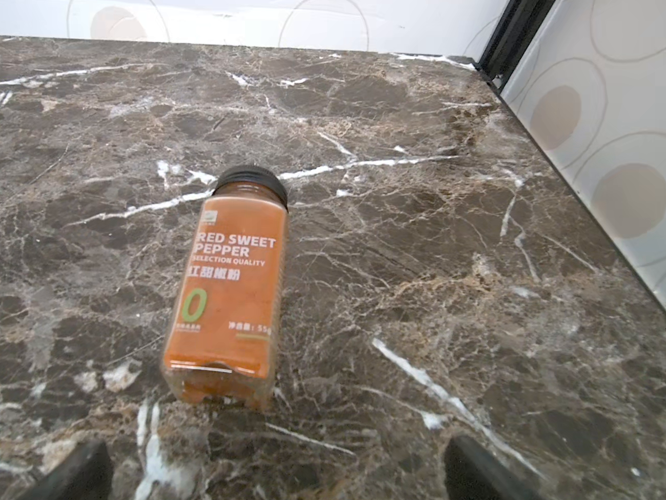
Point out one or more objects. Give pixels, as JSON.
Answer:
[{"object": "clear plastic spice jar", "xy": [233, 285]}]

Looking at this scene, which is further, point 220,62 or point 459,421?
point 220,62

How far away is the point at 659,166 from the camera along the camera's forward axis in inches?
12.31

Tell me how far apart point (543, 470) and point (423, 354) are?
0.210 ft

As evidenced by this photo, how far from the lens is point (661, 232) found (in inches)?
12.18

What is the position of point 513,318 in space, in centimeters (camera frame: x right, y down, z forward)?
(9.8, 3.6, 21.0)

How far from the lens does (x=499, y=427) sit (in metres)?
0.17

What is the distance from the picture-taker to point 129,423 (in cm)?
13.4

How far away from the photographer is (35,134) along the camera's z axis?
21.8 cm

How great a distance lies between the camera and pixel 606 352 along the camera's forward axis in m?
0.21

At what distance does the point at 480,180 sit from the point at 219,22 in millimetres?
303

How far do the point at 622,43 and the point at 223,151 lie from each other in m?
0.35

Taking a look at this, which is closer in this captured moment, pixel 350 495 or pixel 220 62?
pixel 350 495

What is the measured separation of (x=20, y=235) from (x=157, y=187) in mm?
81

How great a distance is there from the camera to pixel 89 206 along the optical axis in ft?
0.63

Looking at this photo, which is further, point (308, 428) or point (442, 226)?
point (442, 226)

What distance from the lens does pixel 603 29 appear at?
35.4 cm

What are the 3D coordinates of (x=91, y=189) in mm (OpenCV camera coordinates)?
(-156, -37, 200)
